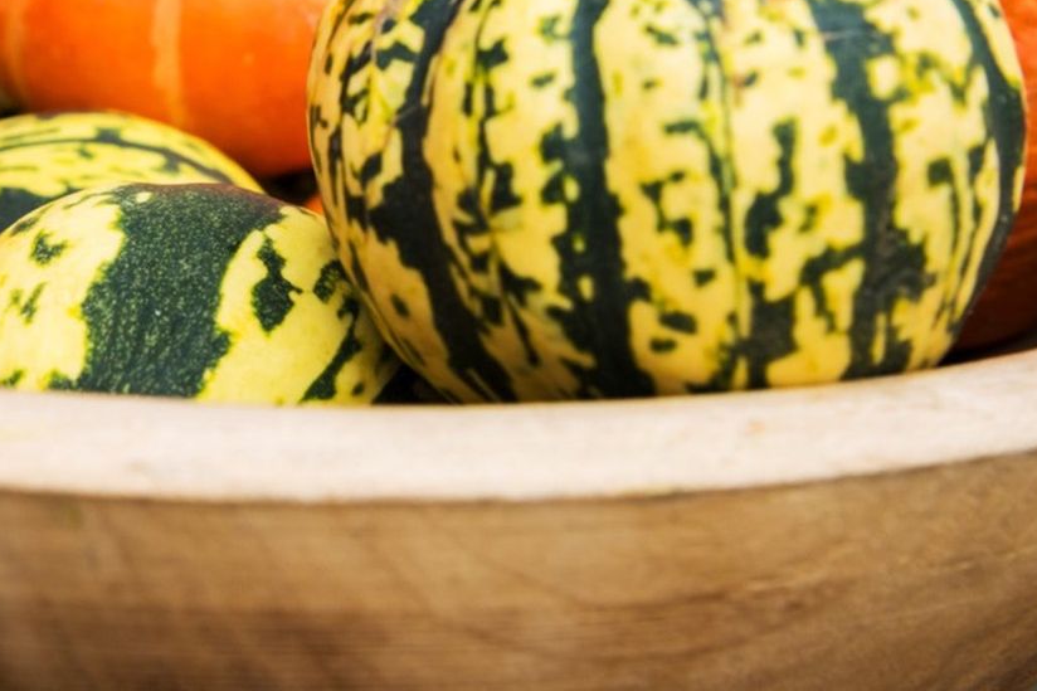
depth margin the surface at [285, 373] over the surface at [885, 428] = 68 mm
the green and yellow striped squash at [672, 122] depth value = 417 mm
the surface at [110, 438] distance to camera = 390 mm
